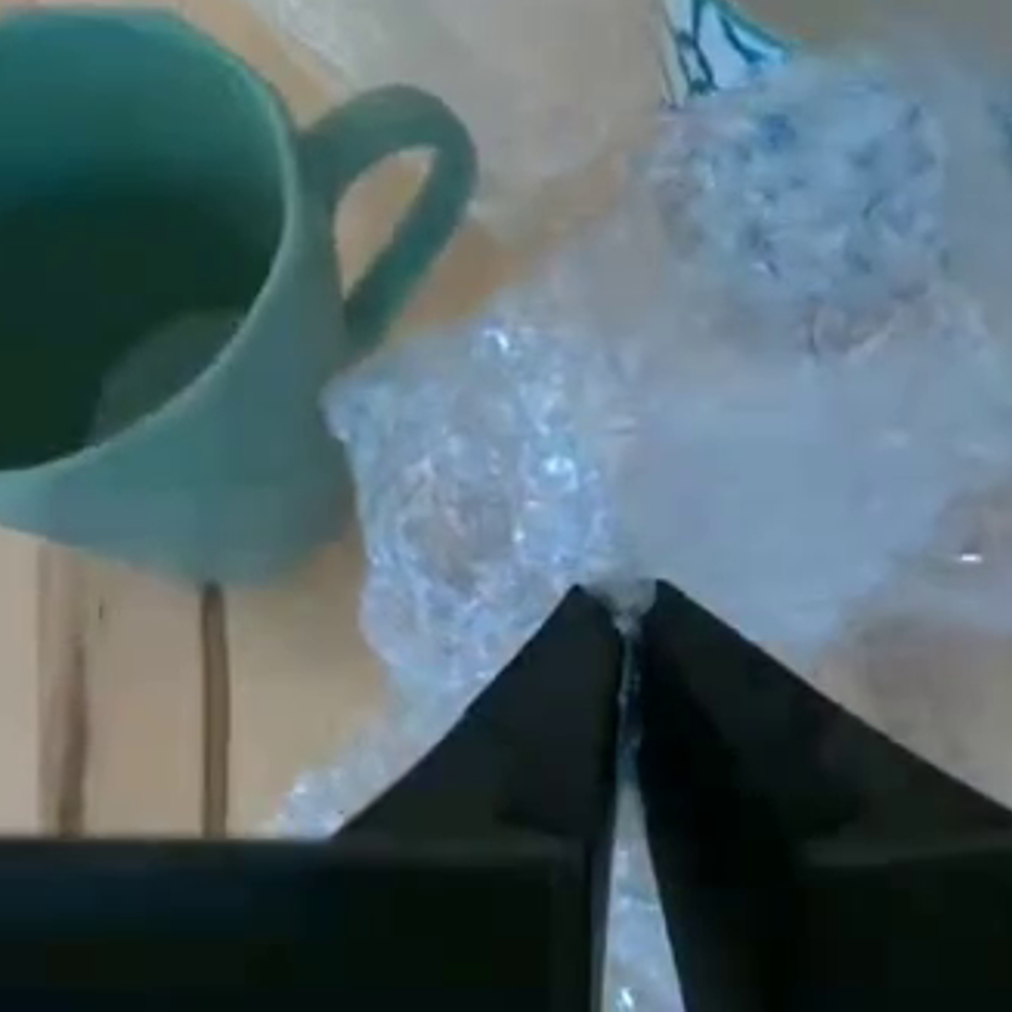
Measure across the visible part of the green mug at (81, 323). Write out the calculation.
True size ≈ 9.4 cm
Endpoints: (18, 530), (175, 15)
Size in the image = √((175 − 18)² + (530 − 15)²) = 538 px
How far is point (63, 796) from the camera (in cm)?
22.2
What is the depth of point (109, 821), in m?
0.220
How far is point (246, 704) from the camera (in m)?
0.227
